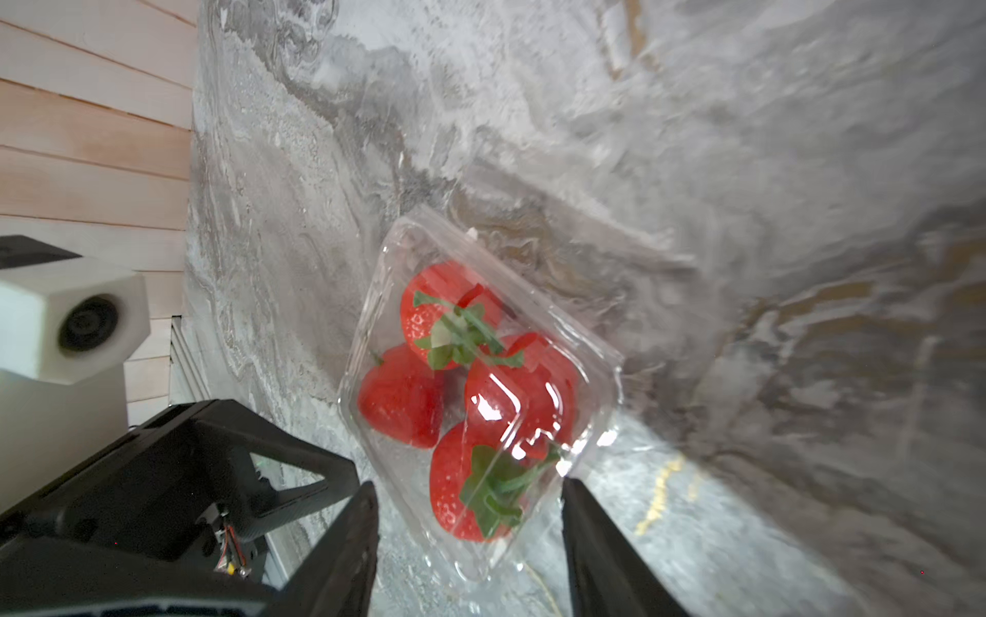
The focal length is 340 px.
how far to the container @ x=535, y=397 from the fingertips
Roughly 1.3 inches.

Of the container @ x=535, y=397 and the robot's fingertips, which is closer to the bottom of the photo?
The robot's fingertips.

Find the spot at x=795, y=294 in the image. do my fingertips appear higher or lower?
Lower.

